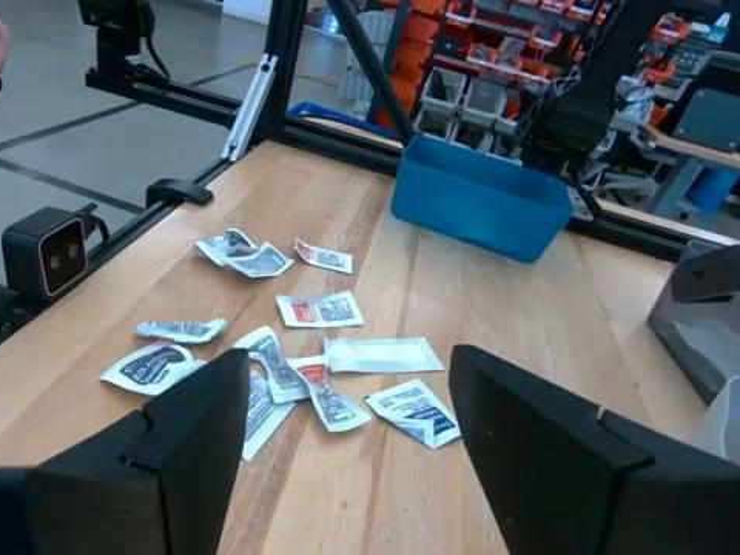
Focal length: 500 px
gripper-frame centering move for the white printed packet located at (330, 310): right: 1.1 centimetres, then down: 10.5 centimetres
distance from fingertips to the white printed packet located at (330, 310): 27.9 centimetres
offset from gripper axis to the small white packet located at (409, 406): right: 5.7 centimetres, then down: 13.3 centimetres
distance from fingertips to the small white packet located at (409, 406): 22.7 centimetres
